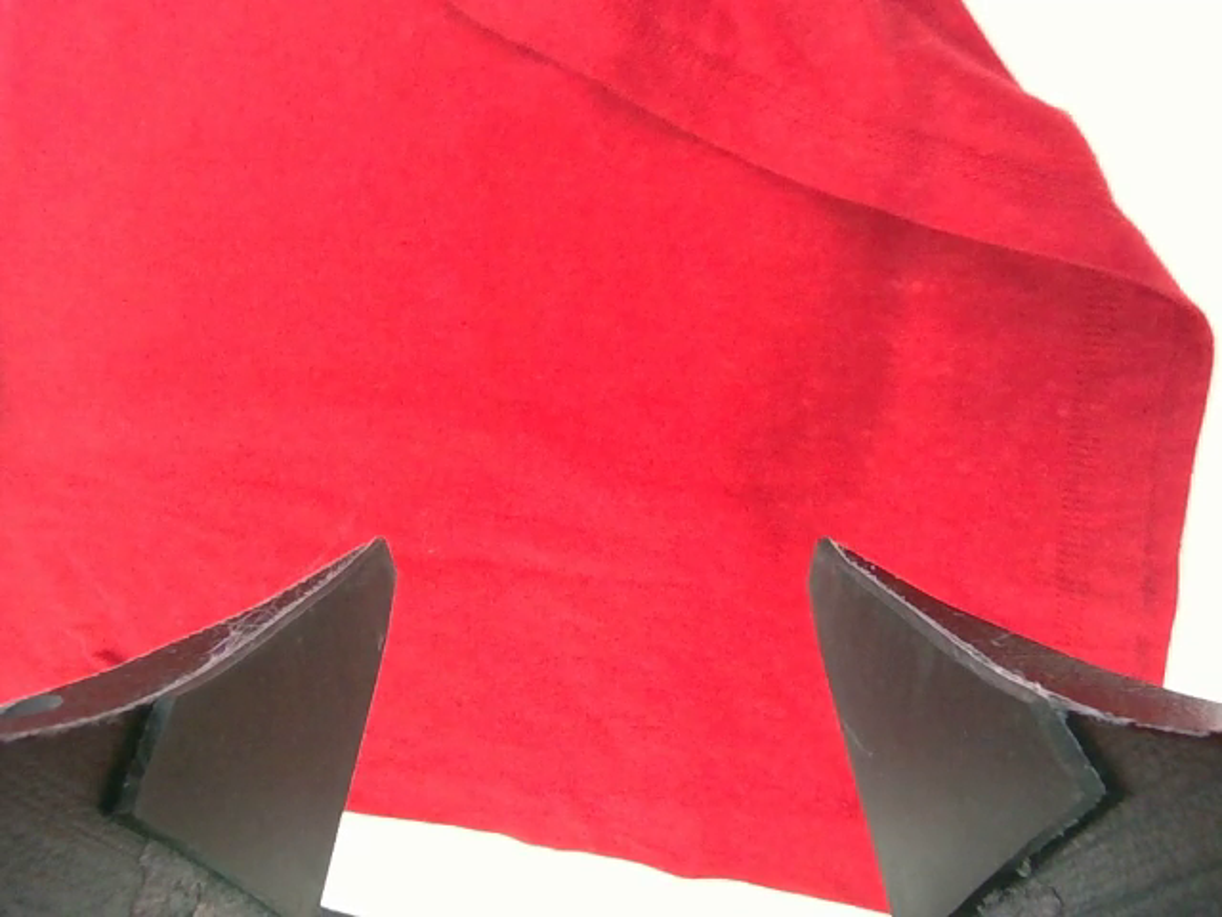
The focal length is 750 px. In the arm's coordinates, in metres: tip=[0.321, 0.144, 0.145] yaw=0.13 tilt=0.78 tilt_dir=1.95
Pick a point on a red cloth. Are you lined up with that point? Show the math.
Red cloth: pixel (600, 304)
Spot straight below the gripper: (688, 476)
Gap right in the image ≈ -0.032 m
Gap up in the image ≈ 0.064 m
Image right, in the arm's axes = (cos(yaw), sin(yaw)) = (cos(0.13), sin(0.13)) = (0.992, 0.130)
Image up, in the arm's axes = (-sin(yaw), cos(yaw)) = (-0.130, 0.992)
Move = gap right × image right + gap up × image up = -0.032 × (0.992, 0.130) + 0.064 × (-0.130, 0.992) = (-0.040, 0.059) m
New position = tip + move = (0.321, 0.144) + (-0.040, 0.059) = (0.281, 0.203) m
Distance to move = √((-0.040)² + 0.059²) = 0.071 m
Lined up (within 0.02 m)? 0.071 ≥ 0.02, so no
